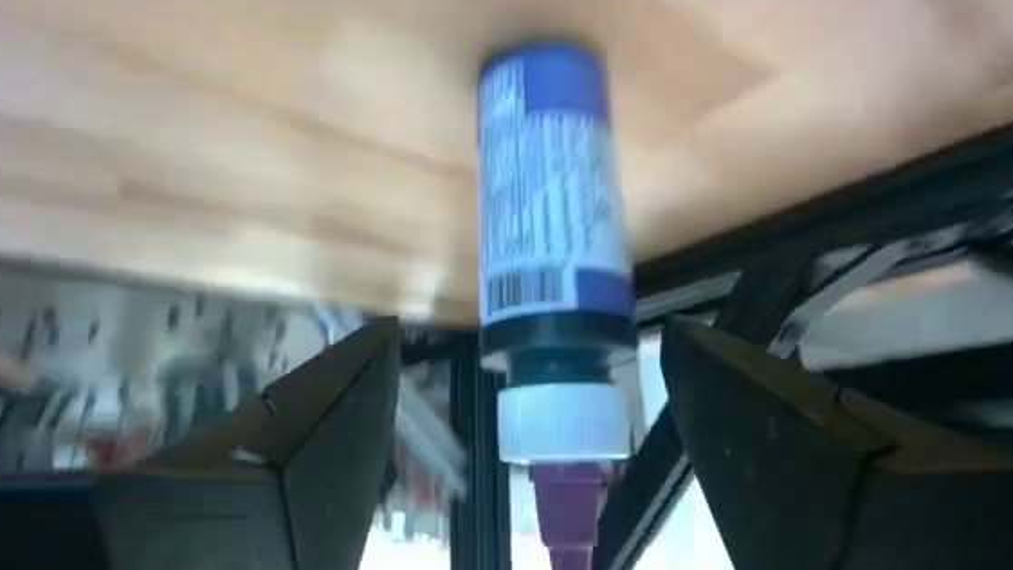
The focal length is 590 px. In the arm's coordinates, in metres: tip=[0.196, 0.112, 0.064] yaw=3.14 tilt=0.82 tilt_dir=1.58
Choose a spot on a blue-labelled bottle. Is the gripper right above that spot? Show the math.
Blue-labelled bottle: pixel (545, 181)
Where the gripper would land: (533, 28)
Gap right in the image ~ 0.002 m
Gap up in the image ~ -0.010 m
Image right, in the arm's axes = (cos(yaw), sin(yaw)) = (cos(3.14), sin(3.14)) = (-1.000, 0.002)
Image up, in the arm's axes = (-sin(yaw), cos(yaw)) = (-0.002, -1.000)
Move = gap right * image right + gap up * image up = 0.002 * (-1.000, 0.002) + (-0.010) * (-0.002, -1.000) = (-0.002, 0.010) m
Goal = tip + move = (0.196, 0.112) + (-0.002, 0.010) = (0.194, 0.122) m
Distance to move = sqrt((-0.002)**2 + 0.010**2) = 0.010 m
Lined up (within 0.02 m)? 0.010 < 0.02, so yes
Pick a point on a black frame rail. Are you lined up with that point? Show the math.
Black frame rail: pixel (853, 233)
Where the gripper would land: (533, 28)
Gap right in the image ~ 0.125 m
Gap up in the image ~ -0.091 m
Image right, in the arm's axes = (cos(yaw), sin(yaw)) = (cos(3.14), sin(3.14)) = (-1.000, 0.002)
Image up, in the arm's axes = (-sin(yaw), cos(yaw)) = (-0.002, -1.000)
Move = gap right * image right + gap up * image up = 0.125 * (-1.000, 0.002) + (-0.091) * (-0.002, -1.000) = (-0.125, 0.091) m
Goal = tip + move = (0.196, 0.112) + (-0.125, 0.091) = (0.071, 0.203) m
Distance to move = sqrt((-0.125)**2 + 0.091**2) = 0.155 m
Lined up (within 0.02 m)? 0.155 >= 0.02, so no
